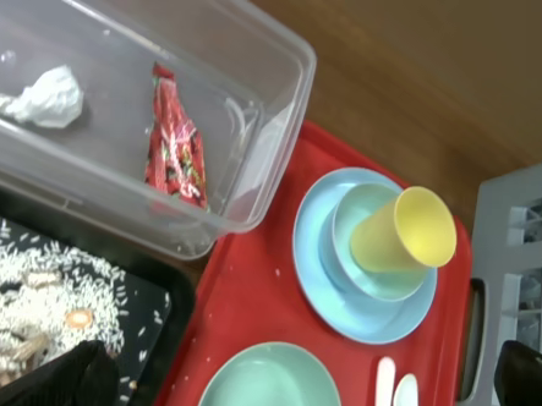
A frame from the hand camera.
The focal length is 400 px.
> How far in front of the end effector tip, along its axis, is the glossy red tray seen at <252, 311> (centimeters)? No need to be exact.
22
> What's the distance from the claw tips to the round light blue plate seen at <374, 322> (centimeters)? No need to be exact.
34
> Robot, how far are your fingertips from the tapered yellow cup (centimeters)? No need to be exact.
26
> Could you work out how far sideways the hand needs to shift to line up with the glossy red tray (centimeters)? No need to be exact. Use signs: + is right.
-5
